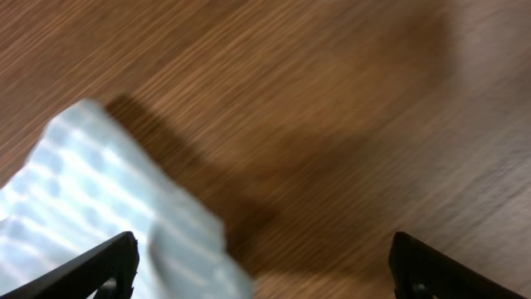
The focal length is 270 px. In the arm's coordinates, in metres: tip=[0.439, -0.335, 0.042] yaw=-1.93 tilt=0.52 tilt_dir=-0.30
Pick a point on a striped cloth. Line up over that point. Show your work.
Striped cloth: pixel (89, 191)
Where the gripper would land: (267, 220)
Gap right in the image ≈ -0.096 m
Gap up in the image ≈ 0.013 m
Image right, in the arm's axes = (cos(yaw), sin(yaw)) = (cos(-1.93), sin(-1.93)) = (-0.352, -0.936)
Image up, in the arm's axes = (-sin(yaw), cos(yaw)) = (0.936, -0.352)
Move = gap right × image right + gap up × image up = -0.096 × (-0.352, -0.936) + 0.013 × (0.936, -0.352) = (0.046, 0.085) m
Goal = tip + move = (0.439, -0.335) + (0.046, 0.085) = (0.485, -0.250) m
Length of the move = √(0.046² + 0.085²) = 0.097 m
Lined up already (within 0.02 m)? 0.097 ≥ 0.02, so no
